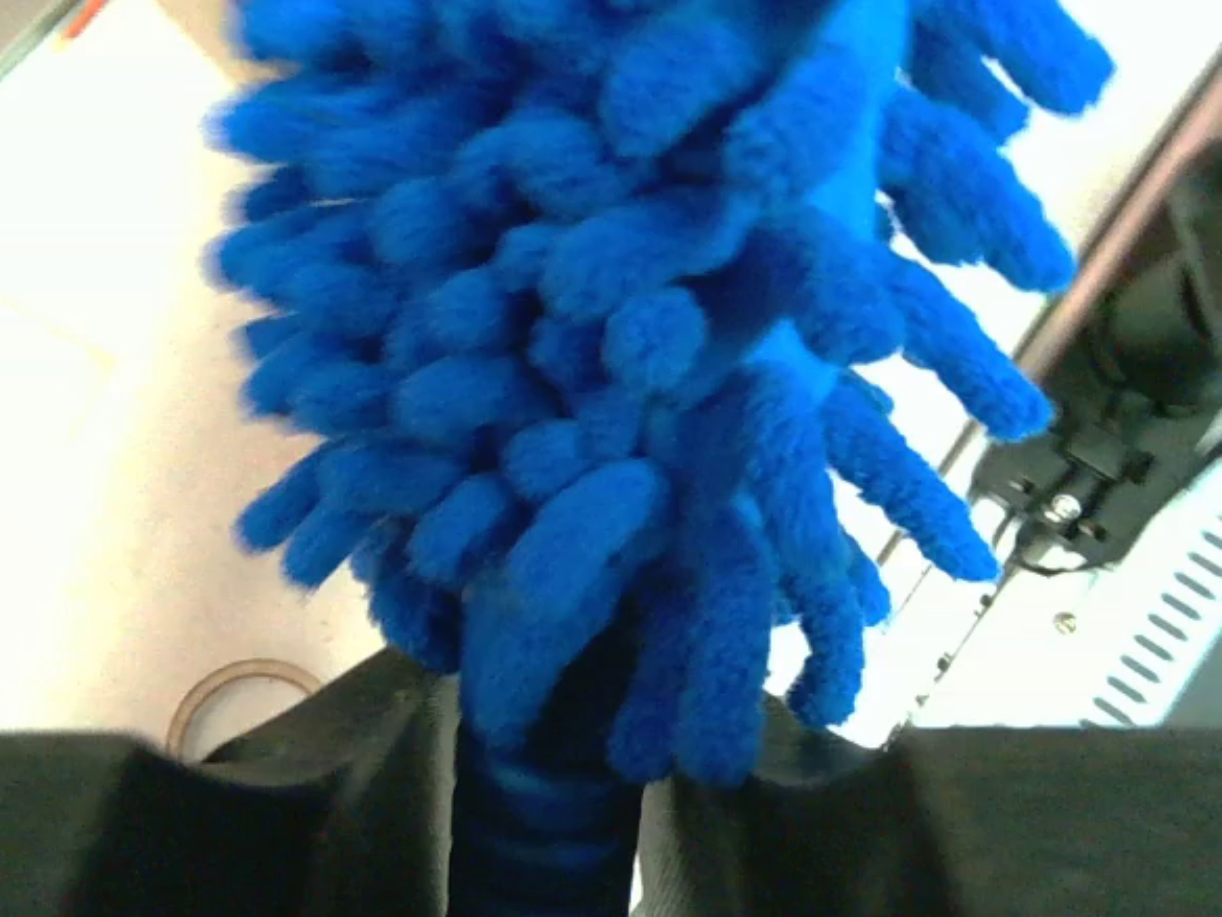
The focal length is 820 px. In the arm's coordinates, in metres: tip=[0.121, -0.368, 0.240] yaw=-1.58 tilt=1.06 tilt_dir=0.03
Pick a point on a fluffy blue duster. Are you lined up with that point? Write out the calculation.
Fluffy blue duster: pixel (644, 168)
Going straight down, the gripper lands at: (544, 598)
Offset right in the picture ≈ 0.017 m
Offset up in the picture ≈ 0.038 m
Picture right, in the arm's axes = (cos(yaw), sin(yaw)) = (cos(-1.58), sin(-1.58)) = (-0.009, -1.000)
Picture up, in the arm's axes = (-sin(yaw), cos(yaw)) = (1.000, -0.009)
Move = offset right × picture right + offset up × picture up = 0.017 × (-0.009, -1.000) + 0.038 × (1.000, -0.009) = (0.038, -0.017) m
New position = tip + move = (0.121, -0.368) + (0.038, -0.017) = (0.159, -0.385) m
Length of the move = √(0.038² + (-0.017)²) = 0.042 m
Lined up (within 0.02 m)? 0.042 ≥ 0.02, so no
